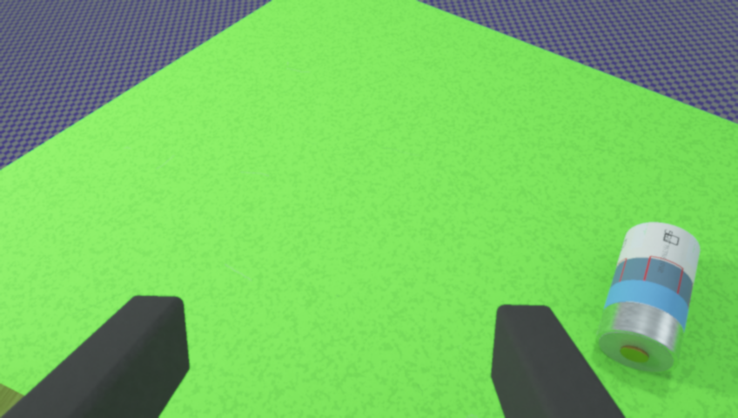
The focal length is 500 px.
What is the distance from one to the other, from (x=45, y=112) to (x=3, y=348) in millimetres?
1442

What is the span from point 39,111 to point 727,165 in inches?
63.41

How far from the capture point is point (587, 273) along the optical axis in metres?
0.209

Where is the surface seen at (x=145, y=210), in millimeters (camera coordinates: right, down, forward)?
(-108, 1, 244)

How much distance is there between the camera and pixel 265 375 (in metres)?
0.191

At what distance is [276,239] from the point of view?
229 mm

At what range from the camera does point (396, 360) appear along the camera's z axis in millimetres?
192

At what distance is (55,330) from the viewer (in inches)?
8.20

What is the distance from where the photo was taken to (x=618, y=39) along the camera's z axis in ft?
4.710

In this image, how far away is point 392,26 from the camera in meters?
0.324

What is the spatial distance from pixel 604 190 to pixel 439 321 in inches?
4.07

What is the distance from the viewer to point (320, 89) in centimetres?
29.1

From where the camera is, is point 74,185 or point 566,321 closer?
point 566,321

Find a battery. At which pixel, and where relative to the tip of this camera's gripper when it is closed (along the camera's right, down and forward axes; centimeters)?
(649, 298), offset (10.4, -0.2, 4.6)

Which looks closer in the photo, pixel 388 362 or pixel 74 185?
pixel 388 362

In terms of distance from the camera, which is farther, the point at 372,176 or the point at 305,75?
the point at 305,75

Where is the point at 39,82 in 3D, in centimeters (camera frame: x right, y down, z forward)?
(-96.8, -37.2, 148.2)

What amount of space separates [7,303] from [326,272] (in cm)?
13.8
